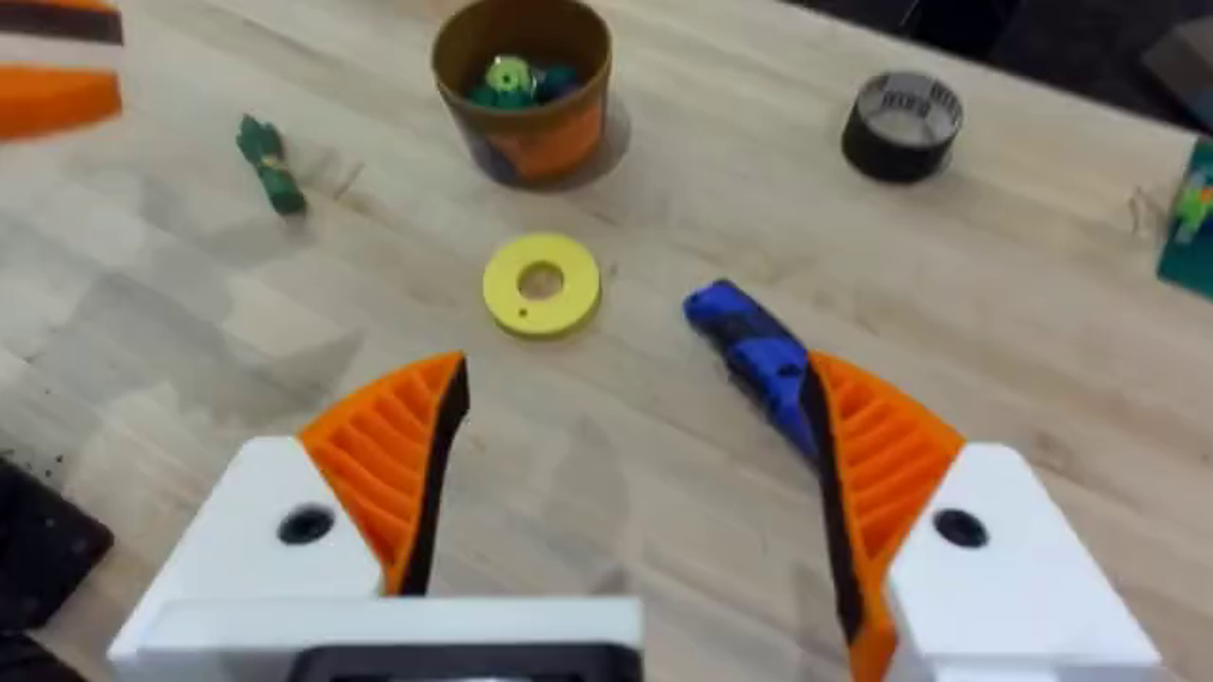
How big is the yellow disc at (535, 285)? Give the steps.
True size ≈ 8.8 cm
Edge pixels: (484, 285), (599, 285)
Size in the image = 599 − 484 = 115 px
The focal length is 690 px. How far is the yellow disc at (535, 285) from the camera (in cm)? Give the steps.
Distance = focal length × true size / size in the image = 690 × 8.8 / 115 = 52.8 cm
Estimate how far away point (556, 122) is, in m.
0.512
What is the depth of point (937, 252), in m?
0.549
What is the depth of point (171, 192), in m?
0.597
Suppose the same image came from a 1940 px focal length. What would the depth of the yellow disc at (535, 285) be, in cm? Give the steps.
Distance = focal length × true size / size in the image = 1940 × 8.8 / 115 = 148.5 cm
